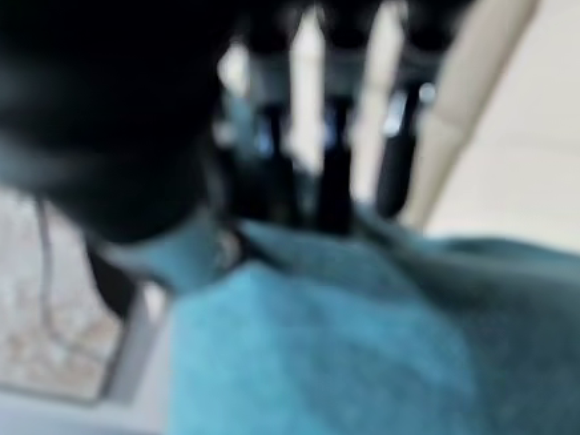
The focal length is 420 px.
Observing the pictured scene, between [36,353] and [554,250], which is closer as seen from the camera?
[554,250]

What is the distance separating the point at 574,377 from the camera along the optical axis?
8.6cm

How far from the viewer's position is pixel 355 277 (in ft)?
0.318

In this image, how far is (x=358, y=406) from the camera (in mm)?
87

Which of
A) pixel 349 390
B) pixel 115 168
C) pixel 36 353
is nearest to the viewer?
pixel 115 168

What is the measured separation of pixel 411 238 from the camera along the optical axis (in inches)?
4.41

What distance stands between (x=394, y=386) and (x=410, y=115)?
2.48 inches

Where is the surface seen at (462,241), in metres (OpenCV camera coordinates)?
(0.046, 0.006, 0.109)

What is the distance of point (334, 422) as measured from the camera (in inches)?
3.43

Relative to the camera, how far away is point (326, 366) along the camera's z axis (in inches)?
3.58

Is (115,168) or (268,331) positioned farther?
(268,331)

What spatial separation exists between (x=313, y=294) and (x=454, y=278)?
3.3 cm

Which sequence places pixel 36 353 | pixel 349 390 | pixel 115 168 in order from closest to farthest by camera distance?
1. pixel 115 168
2. pixel 349 390
3. pixel 36 353

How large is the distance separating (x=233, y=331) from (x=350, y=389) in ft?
0.093

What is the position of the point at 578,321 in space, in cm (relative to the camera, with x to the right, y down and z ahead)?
(6.4, 2.3, 9.1)

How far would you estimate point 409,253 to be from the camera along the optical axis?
9.8cm

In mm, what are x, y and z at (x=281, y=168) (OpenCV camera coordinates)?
(-2, -13, 113)

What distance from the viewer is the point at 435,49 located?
9.1 centimetres

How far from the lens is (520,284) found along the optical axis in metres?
0.095

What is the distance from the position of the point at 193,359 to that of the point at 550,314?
8.0 centimetres

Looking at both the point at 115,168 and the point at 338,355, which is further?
the point at 338,355

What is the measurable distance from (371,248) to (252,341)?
34 mm

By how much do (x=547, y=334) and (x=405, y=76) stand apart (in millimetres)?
66
